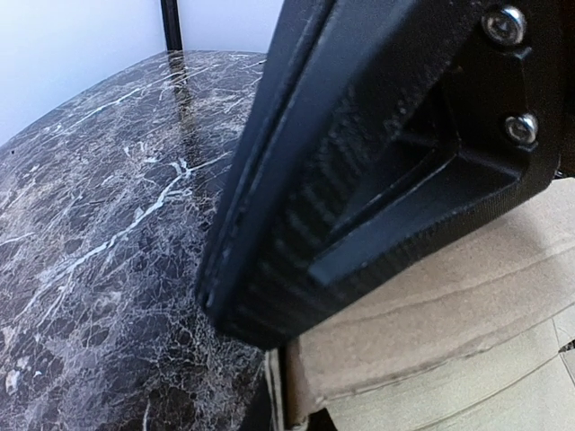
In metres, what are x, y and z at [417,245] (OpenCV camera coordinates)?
(0.025, 0.005, 0.052)

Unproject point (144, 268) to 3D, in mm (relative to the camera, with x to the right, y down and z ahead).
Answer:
(-89, 34, 186)

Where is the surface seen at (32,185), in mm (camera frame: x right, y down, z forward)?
(-265, -34, 256)

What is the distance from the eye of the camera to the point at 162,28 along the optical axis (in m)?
0.622

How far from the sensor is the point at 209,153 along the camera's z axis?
28.0 cm

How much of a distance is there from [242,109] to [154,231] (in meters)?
0.203

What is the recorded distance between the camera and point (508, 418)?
10.6cm

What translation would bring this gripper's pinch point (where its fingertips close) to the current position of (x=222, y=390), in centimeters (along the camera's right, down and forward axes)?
(-3.1, 3.1, 4.1)

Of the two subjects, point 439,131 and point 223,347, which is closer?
point 439,131

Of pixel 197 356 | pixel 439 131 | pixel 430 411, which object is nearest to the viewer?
pixel 439 131

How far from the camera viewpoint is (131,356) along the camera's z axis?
0.143 metres

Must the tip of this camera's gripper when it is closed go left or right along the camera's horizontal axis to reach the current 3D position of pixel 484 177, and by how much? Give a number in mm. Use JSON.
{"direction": "right", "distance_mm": 40}

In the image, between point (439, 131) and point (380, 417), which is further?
point (380, 417)

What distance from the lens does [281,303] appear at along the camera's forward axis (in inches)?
1.79

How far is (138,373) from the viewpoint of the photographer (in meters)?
0.136

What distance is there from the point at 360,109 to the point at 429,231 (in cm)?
2.9

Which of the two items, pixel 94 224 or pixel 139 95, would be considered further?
pixel 139 95

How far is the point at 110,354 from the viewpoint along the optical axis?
0.469ft

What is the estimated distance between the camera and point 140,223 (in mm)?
216

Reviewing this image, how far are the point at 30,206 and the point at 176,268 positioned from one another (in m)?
0.187

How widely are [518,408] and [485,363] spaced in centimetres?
3.6

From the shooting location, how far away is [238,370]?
5.57 inches

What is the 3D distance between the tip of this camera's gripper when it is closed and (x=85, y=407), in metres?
0.118

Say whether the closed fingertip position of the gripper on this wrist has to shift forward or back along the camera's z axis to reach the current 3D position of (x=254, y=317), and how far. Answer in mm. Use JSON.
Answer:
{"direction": "back", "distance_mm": 47}

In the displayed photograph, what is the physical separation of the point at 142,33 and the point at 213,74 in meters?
0.312

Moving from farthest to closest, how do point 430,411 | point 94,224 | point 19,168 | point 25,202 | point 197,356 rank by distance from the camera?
point 19,168 > point 25,202 > point 94,224 > point 197,356 > point 430,411

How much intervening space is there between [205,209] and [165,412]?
0.472 feet
